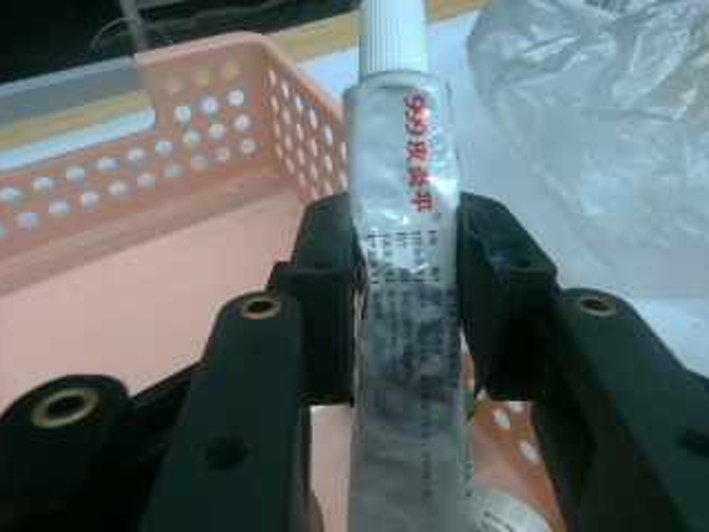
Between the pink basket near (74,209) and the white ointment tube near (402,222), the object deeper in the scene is the pink basket.
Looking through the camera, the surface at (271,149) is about 29.1 cm away.
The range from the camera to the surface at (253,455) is 5.1 cm.
